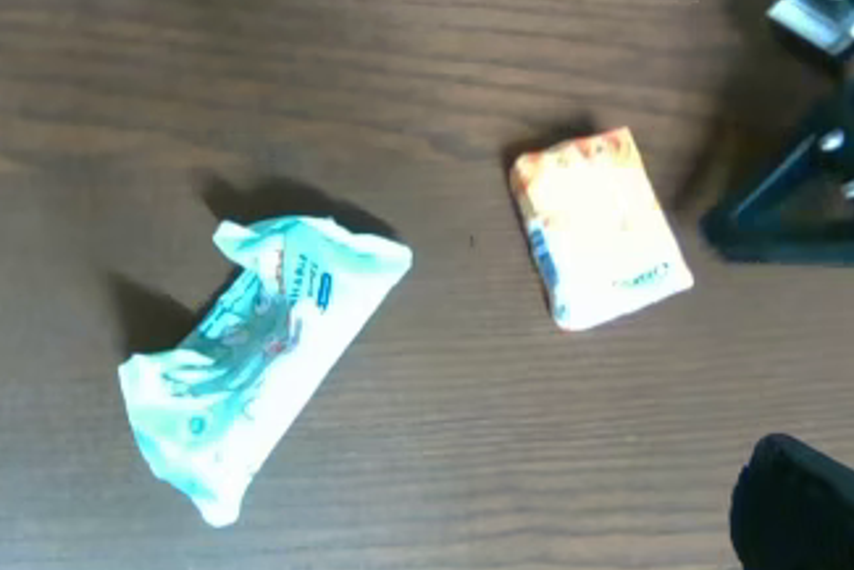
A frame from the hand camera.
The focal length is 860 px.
The teal packet seen at 216,392 lies to the gripper's left.
The estimated depth of the teal packet seen at 216,392 from the camera is 29.6 cm.
